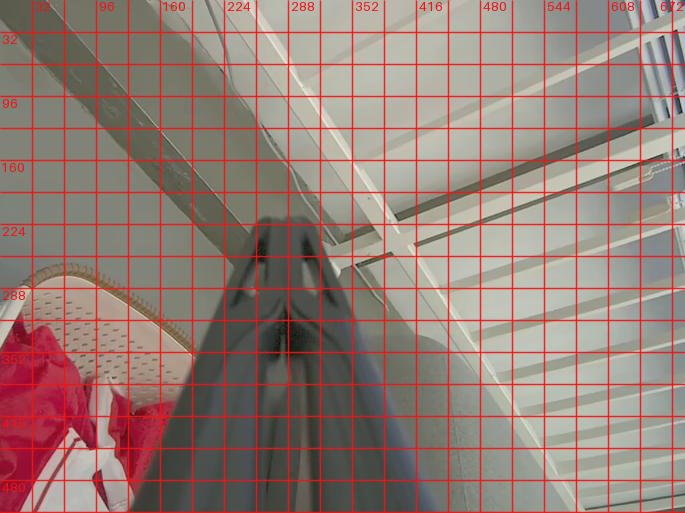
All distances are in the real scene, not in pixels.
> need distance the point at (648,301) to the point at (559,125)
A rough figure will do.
Around 0.5 m, point to point.
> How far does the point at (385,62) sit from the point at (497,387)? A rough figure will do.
Best guess: 0.9 m.
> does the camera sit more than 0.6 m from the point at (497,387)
yes
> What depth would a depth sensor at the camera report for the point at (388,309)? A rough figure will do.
It's roughly 1.4 m from the lens.
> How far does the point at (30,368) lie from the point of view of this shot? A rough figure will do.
It's roughly 0.4 m from the lens.
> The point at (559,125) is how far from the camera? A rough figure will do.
Around 1.1 m.
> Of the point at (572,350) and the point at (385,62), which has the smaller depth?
the point at (385,62)
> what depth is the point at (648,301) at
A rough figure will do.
Its depth is about 1.3 m.
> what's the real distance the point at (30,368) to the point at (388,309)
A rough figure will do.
It's about 1.1 m.
